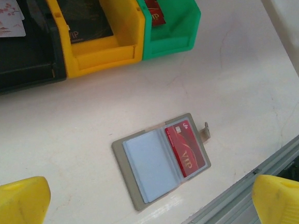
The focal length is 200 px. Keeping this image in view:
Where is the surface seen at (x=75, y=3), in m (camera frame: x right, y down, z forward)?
(-0.119, -0.174, 0.320)

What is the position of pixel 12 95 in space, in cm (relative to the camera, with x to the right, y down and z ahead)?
(-17.5, -2.0, 25.4)

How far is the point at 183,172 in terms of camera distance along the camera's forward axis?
0.330 metres

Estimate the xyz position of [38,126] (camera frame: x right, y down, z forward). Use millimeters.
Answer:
(-143, 18, 259)

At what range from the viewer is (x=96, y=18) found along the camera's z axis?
0.333 m

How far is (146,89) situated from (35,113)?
17.2 centimetres

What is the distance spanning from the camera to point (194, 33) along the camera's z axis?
0.368 meters

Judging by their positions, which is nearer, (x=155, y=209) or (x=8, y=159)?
(x=8, y=159)

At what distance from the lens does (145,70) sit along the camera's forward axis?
36.0 centimetres

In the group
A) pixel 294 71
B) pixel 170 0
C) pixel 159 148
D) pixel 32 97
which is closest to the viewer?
pixel 32 97

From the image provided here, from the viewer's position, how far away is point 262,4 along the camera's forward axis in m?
0.633

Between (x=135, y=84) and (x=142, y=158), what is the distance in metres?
0.121

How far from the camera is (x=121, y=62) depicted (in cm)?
30.6

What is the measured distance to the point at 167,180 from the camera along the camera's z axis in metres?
0.315

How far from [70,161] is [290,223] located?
0.814 feet

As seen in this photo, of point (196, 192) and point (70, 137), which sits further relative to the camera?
point (196, 192)

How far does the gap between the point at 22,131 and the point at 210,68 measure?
0.366 m

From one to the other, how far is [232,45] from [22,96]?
1.507ft

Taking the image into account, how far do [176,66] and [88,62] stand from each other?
0.601ft

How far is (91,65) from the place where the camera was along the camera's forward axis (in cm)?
27.8

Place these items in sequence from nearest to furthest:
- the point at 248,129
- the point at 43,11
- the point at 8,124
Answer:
the point at 43,11, the point at 8,124, the point at 248,129

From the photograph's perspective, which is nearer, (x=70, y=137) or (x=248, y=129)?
(x=70, y=137)

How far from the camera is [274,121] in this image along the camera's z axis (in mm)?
493
